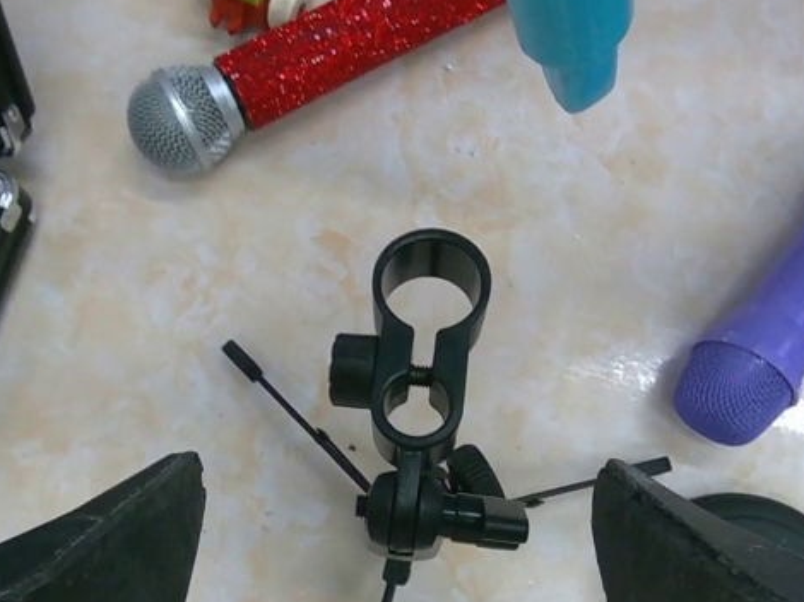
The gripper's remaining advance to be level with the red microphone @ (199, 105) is 24 centimetres.
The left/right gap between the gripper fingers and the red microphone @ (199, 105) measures 9 centimetres left.
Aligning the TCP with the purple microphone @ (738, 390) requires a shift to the right.
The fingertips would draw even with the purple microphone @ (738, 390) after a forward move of 12 centimetres.
